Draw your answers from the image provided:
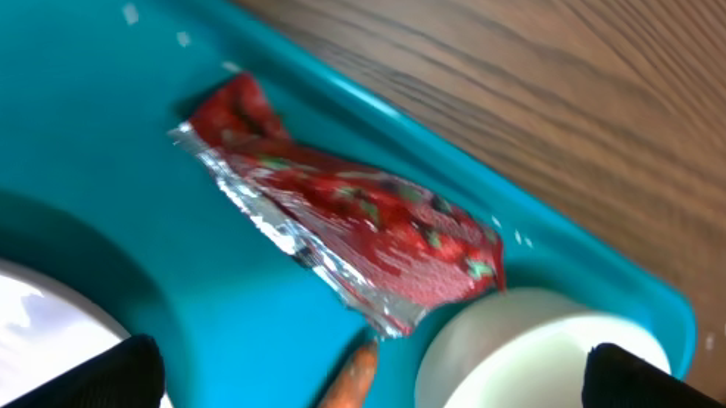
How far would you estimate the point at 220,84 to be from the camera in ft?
0.57

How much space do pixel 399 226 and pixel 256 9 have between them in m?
0.09

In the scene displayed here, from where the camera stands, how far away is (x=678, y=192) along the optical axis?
241mm

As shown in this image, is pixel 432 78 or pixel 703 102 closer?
pixel 432 78

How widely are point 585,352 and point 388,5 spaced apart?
156 mm

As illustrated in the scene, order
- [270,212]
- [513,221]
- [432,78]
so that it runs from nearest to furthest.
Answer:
[270,212]
[432,78]
[513,221]

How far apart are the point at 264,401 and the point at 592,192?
0.605ft

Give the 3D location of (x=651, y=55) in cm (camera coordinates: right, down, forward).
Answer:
(13.1, -6.8, 21.1)

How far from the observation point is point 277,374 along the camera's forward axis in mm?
220

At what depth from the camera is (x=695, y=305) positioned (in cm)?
27.1

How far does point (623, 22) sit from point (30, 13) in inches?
8.94

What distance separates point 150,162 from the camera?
0.18m

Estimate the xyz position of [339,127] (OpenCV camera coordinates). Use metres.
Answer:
(-0.009, -0.030, 0.188)

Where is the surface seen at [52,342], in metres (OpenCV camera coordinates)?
(-0.121, 0.054, 0.188)

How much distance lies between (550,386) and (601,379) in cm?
10.7

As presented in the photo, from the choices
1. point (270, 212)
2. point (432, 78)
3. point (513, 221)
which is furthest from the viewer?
point (513, 221)

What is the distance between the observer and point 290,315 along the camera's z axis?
0.21m

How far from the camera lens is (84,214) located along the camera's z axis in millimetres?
179

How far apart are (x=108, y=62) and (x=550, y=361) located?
19.6 centimetres

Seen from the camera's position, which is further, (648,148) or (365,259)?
(648,148)

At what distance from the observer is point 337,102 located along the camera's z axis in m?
0.18

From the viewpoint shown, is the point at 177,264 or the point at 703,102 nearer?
the point at 177,264

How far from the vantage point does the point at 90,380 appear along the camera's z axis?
0.244 ft
